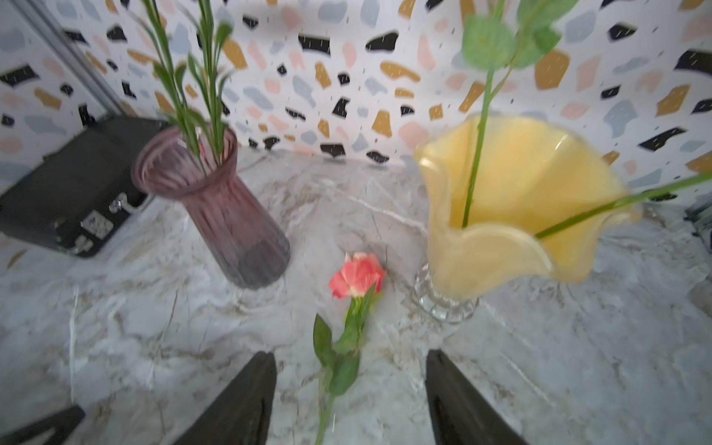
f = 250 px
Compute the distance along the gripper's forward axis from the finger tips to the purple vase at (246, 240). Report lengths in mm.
206
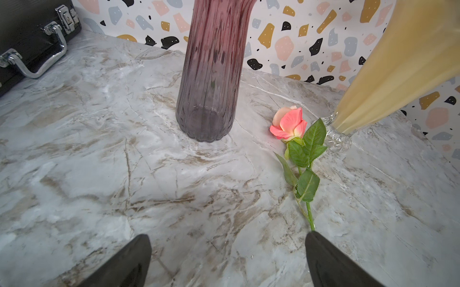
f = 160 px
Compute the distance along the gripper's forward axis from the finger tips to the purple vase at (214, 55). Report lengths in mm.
156
